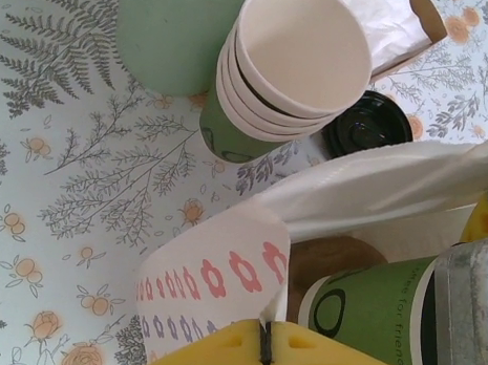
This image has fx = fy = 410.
Q: Advising a photographer using on-camera flash on two matching objects: which risks being underexposed, the takeout coffee at (x=369, y=313) or the loose black lid at (x=369, y=127)?
A: the loose black lid
Q: If pixel size alone were used to judge real size, would that method overestimate or underestimate the takeout coffee at (x=369, y=313) relative to the loose black lid at (x=369, y=127)?
A: overestimate
